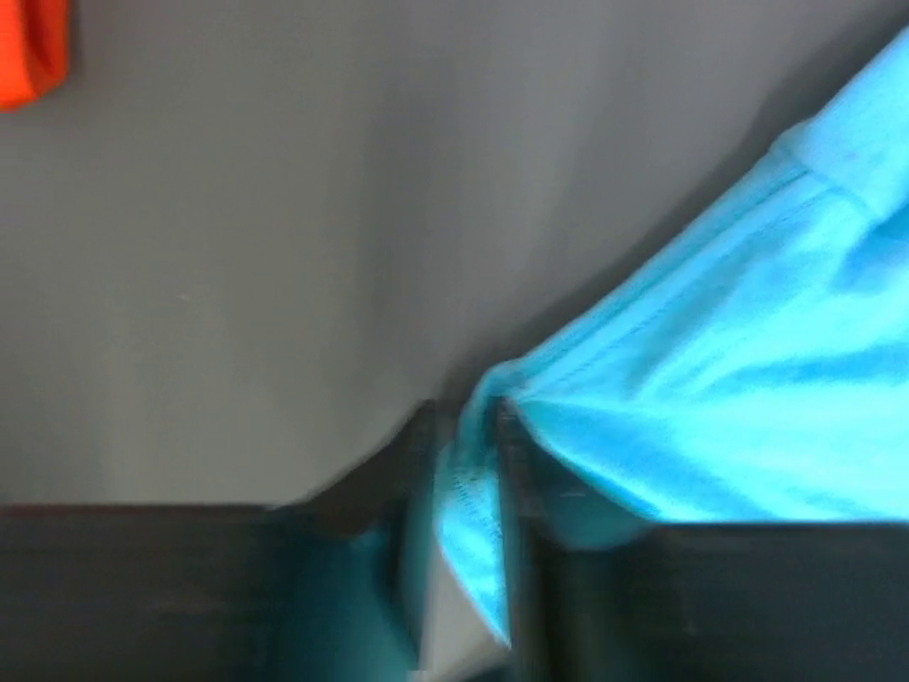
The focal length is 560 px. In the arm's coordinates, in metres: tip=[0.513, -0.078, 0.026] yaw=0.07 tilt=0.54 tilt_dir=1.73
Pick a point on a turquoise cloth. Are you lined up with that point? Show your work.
Turquoise cloth: at (733, 387)
Going straight down, the gripper lands at: (465, 413)
Error right in the picture ≈ 0.066 m
Error up in the picture ≈ 0.012 m
Picture right, in the arm's axes = (cos(yaw), sin(yaw)) = (cos(0.07), sin(0.07)) = (0.998, 0.070)
Picture up, in the arm's axes = (-sin(yaw), cos(yaw)) = (-0.070, 0.998)
Move = error right × picture right + error up × picture up = 0.066 × (0.998, 0.070) + 0.012 × (-0.070, 0.998) = (0.065, 0.017) m
Goal = tip + move = (0.513, -0.078) + (0.065, 0.017) = (0.578, -0.061) m
Distance to move = √(0.065² + 0.017²) = 0.067 m
Lined up (within 0.02 m)? 0.067 ≥ 0.02, so no
